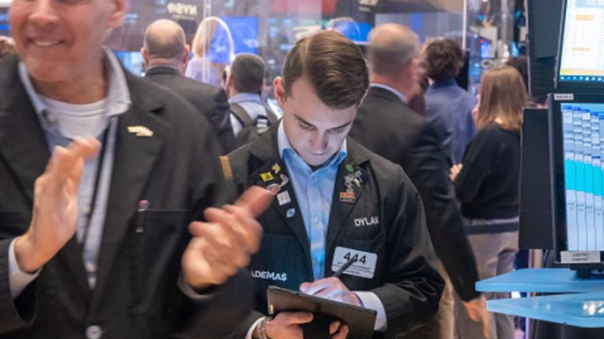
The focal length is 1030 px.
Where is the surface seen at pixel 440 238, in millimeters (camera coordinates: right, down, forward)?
(541, 269, 4041)

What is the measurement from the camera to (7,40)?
5361mm

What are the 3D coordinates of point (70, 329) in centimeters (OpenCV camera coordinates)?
(-43, 30, 192)

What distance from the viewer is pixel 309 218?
285cm

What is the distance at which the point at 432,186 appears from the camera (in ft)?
13.3

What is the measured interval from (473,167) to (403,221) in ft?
9.97

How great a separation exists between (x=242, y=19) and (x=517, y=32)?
13.0 feet

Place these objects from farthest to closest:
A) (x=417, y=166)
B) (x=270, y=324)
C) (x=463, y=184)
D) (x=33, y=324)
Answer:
(x=463, y=184), (x=417, y=166), (x=270, y=324), (x=33, y=324)

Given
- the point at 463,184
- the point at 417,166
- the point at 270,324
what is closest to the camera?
the point at 270,324

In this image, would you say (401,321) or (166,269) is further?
(401,321)

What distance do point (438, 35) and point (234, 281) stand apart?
321 inches

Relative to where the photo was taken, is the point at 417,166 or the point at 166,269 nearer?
the point at 166,269

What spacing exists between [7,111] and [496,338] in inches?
177

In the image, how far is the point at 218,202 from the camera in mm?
2088

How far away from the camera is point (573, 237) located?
9.29 feet

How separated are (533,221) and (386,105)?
1.31 metres

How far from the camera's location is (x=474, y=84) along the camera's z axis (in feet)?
32.8

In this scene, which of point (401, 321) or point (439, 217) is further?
point (439, 217)

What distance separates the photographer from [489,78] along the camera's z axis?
5986mm

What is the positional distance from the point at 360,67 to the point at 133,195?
109 cm

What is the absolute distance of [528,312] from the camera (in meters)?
2.43

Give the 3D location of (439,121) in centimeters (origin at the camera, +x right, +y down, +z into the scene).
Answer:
(87, -30, 656)

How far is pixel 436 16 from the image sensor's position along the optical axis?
9935 millimetres
